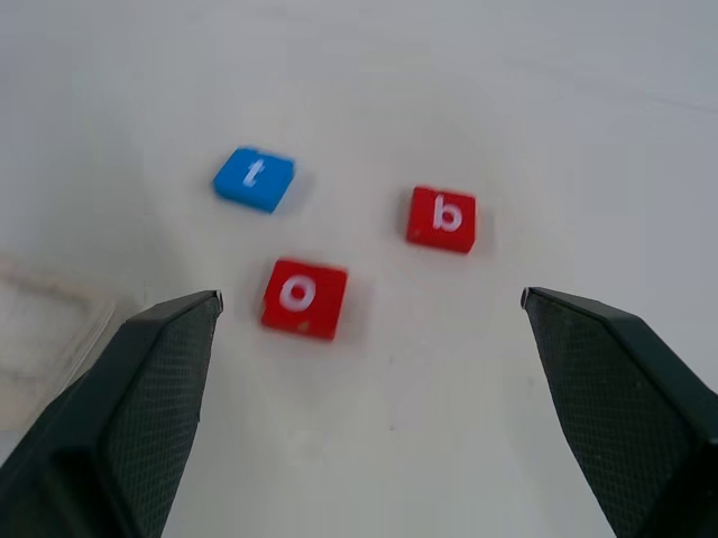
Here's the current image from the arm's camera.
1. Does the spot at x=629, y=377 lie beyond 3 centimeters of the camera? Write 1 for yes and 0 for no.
1
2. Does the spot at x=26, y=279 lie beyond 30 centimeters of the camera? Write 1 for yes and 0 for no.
0
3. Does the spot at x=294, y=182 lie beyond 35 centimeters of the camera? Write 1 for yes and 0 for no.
0
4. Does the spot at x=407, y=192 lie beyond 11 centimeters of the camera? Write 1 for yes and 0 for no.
1
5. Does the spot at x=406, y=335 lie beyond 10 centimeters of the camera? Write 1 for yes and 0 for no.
1
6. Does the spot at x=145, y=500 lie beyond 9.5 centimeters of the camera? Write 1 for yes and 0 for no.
0
